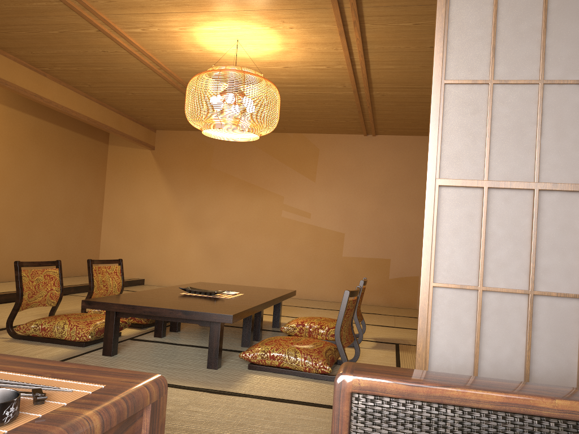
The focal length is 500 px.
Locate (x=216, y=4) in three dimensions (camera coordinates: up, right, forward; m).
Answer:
(1.62, -0.53, 3.64)

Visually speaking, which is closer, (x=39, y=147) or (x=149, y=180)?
(x=39, y=147)

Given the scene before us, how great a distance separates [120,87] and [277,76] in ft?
6.64

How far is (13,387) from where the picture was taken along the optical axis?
891mm

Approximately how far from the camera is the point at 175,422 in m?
2.14

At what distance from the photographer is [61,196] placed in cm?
719

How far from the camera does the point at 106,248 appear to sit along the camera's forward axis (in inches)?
322

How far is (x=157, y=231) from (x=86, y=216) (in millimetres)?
1093

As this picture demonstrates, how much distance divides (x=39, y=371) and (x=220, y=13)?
338 centimetres

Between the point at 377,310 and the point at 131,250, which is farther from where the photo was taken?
the point at 131,250

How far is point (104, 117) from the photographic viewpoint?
668cm

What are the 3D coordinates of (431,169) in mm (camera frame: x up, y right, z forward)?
(165, 409, 1441)

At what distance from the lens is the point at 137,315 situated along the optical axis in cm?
321

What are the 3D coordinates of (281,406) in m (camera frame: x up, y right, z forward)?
(-0.88, -0.04, 2.46)

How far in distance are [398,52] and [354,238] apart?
351 cm

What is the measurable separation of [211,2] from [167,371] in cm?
257

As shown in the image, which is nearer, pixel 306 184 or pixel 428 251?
pixel 428 251

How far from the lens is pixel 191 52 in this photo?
15.2 feet

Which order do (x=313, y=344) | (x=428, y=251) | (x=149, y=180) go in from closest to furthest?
1. (x=428, y=251)
2. (x=313, y=344)
3. (x=149, y=180)

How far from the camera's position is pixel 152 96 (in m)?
6.19

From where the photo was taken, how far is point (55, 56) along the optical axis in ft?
16.4

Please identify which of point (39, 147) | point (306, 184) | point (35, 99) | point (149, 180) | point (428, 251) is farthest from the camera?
point (149, 180)

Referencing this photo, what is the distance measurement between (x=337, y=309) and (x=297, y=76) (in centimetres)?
303
